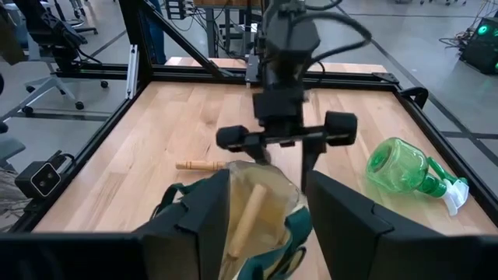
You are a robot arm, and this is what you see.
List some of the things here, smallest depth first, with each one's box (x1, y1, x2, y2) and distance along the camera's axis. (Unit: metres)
- black camera device: [15, 150, 68, 199]; 0.392 m
- green spray bottle: [366, 138, 468, 215]; 0.406 m
- wooden rolling pin: [176, 161, 227, 171]; 0.463 m
- office chair: [0, 0, 87, 121]; 0.661 m

